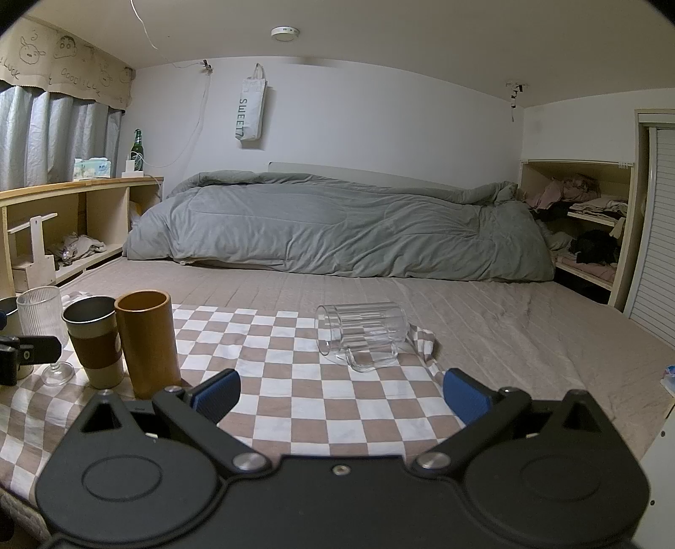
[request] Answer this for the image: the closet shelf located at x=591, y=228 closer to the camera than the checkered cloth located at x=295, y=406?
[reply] No
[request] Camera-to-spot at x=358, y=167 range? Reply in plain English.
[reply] It's 57.0 in away.
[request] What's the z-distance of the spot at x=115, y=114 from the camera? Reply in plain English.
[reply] That's 43.7 in.
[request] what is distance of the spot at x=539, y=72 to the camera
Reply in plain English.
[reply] I'd say 36.5 in.
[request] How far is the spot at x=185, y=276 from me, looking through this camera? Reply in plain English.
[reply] It's 37.3 in away.
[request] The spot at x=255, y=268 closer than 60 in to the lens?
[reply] Yes
